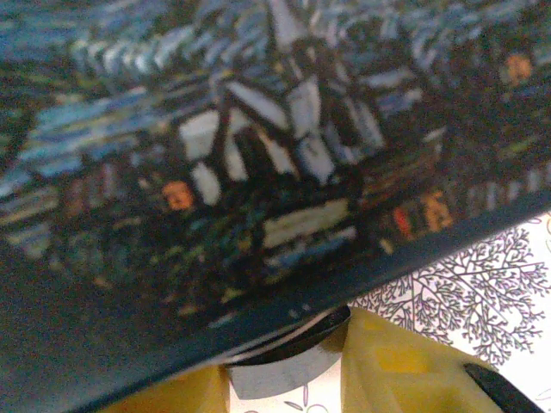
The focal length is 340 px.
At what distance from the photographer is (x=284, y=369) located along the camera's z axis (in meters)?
0.078

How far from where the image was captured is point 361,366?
0.068 metres

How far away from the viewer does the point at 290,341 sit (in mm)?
76

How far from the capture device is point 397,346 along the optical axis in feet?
0.229

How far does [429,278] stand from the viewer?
0.352 feet

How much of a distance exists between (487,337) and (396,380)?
0.223 feet

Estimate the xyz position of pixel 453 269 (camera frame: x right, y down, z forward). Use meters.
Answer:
(0.057, 0.020, 0.108)

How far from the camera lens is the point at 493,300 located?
0.108 m

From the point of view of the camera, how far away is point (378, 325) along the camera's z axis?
8.0 cm

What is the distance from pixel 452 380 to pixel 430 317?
5.2cm

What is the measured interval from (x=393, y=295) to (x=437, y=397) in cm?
5.3

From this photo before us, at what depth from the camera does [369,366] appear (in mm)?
65

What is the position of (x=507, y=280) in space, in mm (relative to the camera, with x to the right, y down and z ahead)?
(75, 24, 109)

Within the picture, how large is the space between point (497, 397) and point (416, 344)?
0.019 m

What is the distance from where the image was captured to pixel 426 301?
107 millimetres

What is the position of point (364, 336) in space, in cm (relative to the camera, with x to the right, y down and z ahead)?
(1.9, 2.9, 7.4)
